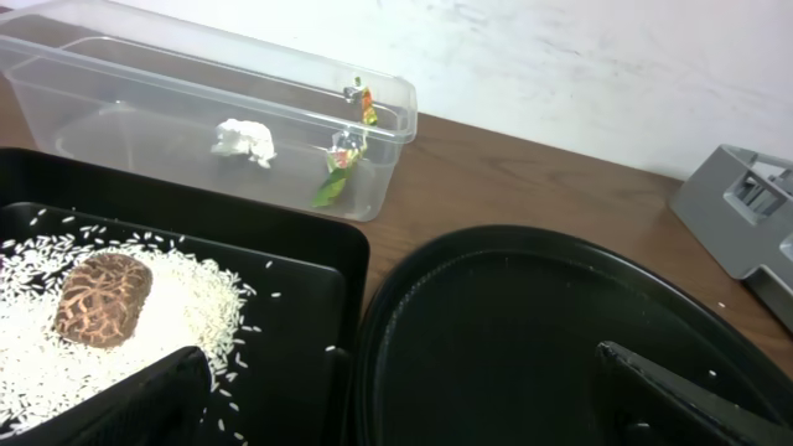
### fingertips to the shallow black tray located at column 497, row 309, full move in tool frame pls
right: 8.1 cm, down: 13.5 cm, forward: 19.5 cm

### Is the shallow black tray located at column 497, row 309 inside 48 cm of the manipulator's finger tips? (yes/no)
yes

